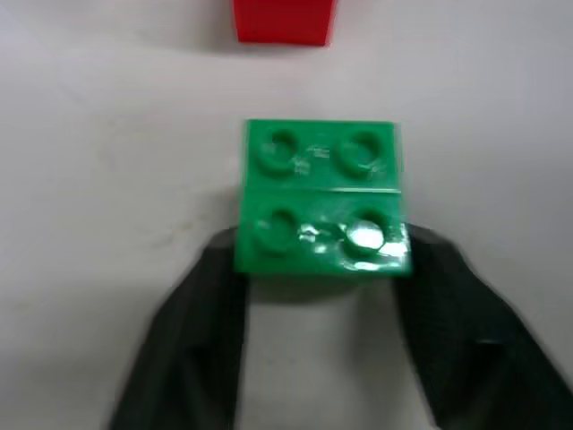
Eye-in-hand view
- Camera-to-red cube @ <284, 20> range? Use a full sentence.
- Seen from the camera, the red cube @ <284, 20> lies at a depth of 10.1 cm.
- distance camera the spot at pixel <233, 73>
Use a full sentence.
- From the lens, the spot at pixel <233, 73> is about 11.1 cm away.
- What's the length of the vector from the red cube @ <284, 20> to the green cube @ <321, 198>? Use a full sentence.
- The vector from the red cube @ <284, 20> to the green cube @ <321, 198> has a length of 5.9 cm.
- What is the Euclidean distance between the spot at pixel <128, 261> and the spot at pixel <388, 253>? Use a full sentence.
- The segment joining the spot at pixel <128, 261> and the spot at pixel <388, 253> has a length of 7.0 cm.
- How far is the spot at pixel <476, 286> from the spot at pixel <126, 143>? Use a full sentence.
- The distance separating the spot at pixel <476, 286> and the spot at pixel <126, 143> is roughly 10.2 cm.
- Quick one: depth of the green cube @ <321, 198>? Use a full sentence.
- Relative to the camera, the green cube @ <321, 198> sits at a depth of 7.6 cm.
